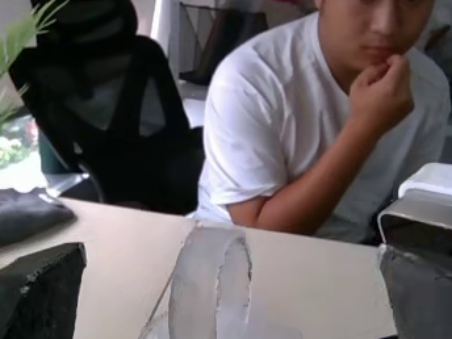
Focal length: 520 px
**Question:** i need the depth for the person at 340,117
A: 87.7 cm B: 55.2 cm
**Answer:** A

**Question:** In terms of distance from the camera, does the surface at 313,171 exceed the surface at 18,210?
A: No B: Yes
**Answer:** B

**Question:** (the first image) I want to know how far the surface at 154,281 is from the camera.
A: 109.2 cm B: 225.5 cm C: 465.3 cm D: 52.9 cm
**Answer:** D

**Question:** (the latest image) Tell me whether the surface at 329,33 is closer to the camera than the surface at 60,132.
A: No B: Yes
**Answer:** B

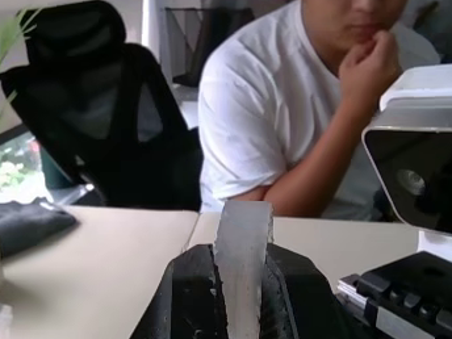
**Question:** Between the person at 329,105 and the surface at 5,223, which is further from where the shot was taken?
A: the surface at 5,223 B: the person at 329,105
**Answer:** B

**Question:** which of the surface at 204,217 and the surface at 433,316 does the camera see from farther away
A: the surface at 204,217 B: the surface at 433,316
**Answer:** A

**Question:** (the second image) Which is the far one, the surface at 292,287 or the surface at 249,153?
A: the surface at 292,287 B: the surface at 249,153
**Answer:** B

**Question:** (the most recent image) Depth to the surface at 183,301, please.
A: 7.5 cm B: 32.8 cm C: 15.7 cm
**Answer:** A

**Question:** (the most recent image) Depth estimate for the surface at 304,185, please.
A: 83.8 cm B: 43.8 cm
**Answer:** A

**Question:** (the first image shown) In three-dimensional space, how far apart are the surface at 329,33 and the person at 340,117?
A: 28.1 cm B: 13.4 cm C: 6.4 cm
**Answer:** B

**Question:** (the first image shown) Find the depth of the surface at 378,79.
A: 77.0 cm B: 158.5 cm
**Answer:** A

